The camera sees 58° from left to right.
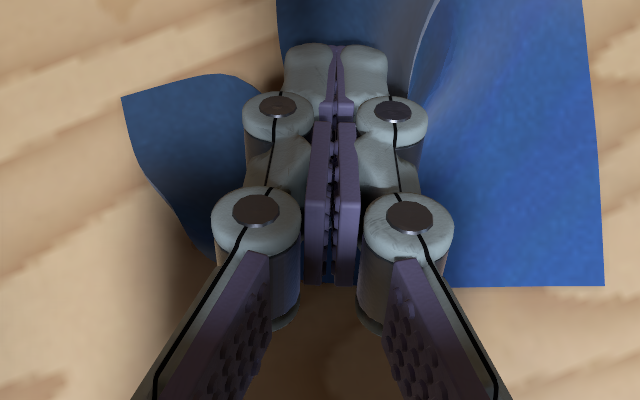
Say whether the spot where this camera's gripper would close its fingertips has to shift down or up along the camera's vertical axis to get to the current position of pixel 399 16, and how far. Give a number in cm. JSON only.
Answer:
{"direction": "up", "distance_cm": 2.7}

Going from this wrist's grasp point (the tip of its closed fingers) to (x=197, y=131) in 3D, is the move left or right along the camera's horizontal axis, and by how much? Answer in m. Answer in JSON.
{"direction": "left", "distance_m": 0.037}

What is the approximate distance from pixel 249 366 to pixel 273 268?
1.6 centimetres

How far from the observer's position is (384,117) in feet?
0.383

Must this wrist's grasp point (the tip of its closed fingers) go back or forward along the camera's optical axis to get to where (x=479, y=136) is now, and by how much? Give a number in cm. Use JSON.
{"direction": "forward", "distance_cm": 1.9}

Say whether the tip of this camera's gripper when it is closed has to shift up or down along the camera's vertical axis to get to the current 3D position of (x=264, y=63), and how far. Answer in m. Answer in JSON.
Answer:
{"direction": "up", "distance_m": 0.019}

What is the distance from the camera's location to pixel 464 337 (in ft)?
0.259

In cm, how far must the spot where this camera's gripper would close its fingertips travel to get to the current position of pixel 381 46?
2.9

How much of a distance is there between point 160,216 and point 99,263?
2.1 cm

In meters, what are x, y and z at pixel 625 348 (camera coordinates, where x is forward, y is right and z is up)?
(0.154, 0.081, -0.039)

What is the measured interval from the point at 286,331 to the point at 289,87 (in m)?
0.066

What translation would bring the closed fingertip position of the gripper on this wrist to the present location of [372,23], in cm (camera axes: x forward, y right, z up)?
(1.6, 1.1, 2.8)

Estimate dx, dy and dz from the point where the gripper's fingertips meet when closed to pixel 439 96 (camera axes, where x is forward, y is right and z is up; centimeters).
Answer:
(0.9, 2.7, 0.7)

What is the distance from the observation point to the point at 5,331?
0.157 metres

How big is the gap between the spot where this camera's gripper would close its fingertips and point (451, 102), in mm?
34

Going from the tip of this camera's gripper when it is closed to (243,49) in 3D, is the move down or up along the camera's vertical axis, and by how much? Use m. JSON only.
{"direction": "up", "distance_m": 0.023}

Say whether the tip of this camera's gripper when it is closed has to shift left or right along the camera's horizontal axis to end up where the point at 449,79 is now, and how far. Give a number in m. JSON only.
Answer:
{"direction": "right", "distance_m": 0.030}

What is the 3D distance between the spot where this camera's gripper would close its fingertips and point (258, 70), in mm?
36

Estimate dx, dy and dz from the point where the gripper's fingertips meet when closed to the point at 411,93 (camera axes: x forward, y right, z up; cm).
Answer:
(1.4, 2.1, 0.9)

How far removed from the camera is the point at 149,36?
0.165m
